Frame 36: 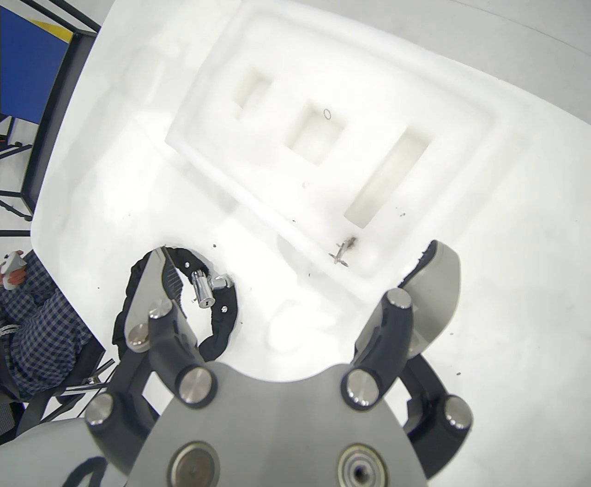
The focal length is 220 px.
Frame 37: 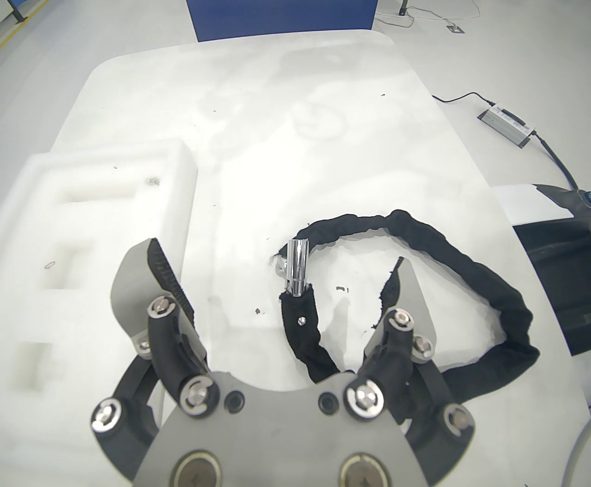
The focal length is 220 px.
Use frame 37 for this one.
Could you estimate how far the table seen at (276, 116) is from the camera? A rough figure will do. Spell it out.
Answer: thirty-two centimetres
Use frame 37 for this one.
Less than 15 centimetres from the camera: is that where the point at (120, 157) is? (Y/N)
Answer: N
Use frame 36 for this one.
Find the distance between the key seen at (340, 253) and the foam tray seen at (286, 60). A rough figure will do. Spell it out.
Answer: twenty-one centimetres
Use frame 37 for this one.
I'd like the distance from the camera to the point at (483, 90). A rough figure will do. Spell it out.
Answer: one hundred thirty centimetres
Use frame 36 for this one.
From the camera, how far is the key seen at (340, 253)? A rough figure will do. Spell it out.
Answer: twenty-one centimetres
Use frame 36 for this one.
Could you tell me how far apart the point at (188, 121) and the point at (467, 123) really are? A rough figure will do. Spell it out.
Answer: twenty-nine centimetres
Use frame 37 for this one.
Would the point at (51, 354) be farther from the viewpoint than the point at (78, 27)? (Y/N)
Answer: N
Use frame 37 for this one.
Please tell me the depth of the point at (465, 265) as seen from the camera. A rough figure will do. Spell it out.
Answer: nineteen centimetres
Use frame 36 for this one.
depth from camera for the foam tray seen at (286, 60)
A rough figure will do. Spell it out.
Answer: twenty-two centimetres
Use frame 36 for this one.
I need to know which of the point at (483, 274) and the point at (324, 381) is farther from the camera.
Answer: the point at (483, 274)
